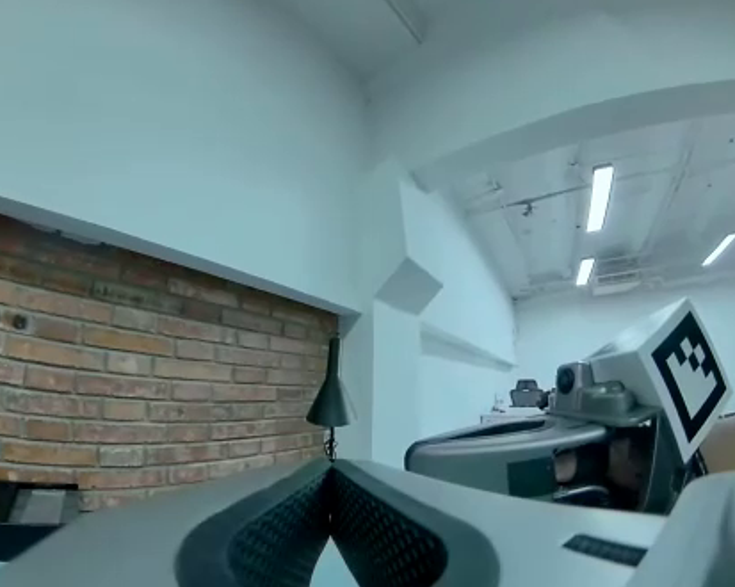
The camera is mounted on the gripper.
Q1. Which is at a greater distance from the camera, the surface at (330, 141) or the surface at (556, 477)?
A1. the surface at (330, 141)

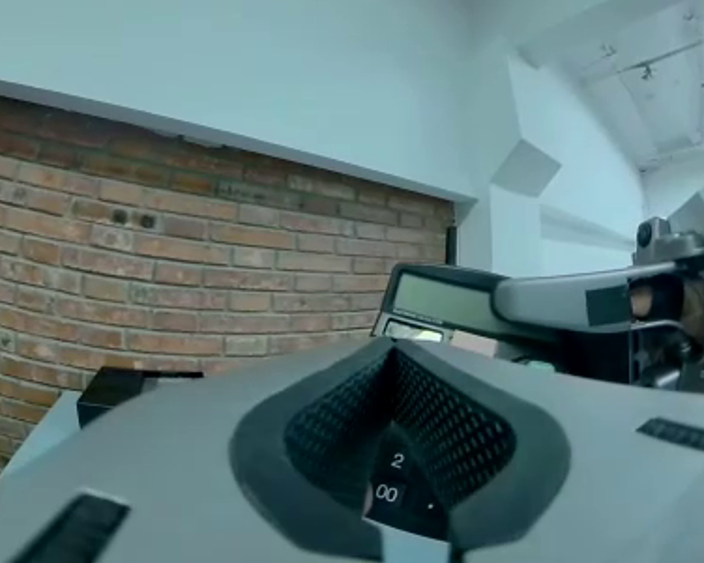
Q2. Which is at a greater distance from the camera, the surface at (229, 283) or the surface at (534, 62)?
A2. the surface at (534, 62)

